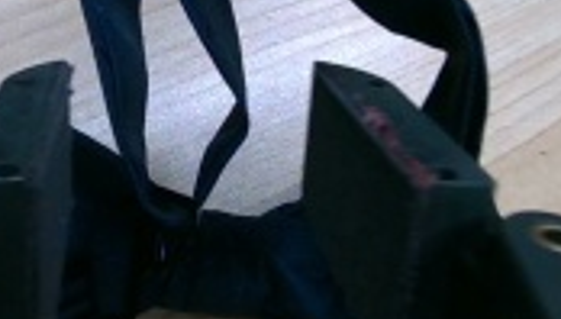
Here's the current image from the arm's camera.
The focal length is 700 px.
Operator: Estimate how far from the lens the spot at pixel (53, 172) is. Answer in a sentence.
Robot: The camera sees the spot at pixel (53, 172) at a depth of 7.8 centimetres.
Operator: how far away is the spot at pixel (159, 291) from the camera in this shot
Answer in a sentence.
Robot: From the lens, the spot at pixel (159, 291) is about 12.2 centimetres away.
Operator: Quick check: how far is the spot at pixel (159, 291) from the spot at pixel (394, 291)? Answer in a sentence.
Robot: Measured point to point, the spot at pixel (159, 291) and the spot at pixel (394, 291) are 5.3 centimetres apart.
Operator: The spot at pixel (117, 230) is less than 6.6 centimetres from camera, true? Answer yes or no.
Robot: no
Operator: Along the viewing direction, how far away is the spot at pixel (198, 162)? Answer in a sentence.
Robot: Along the camera's viewing axis, the spot at pixel (198, 162) is 14.6 centimetres out.
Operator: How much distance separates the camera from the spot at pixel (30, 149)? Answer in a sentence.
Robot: Looking through the camera, the spot at pixel (30, 149) is about 7.5 centimetres away.
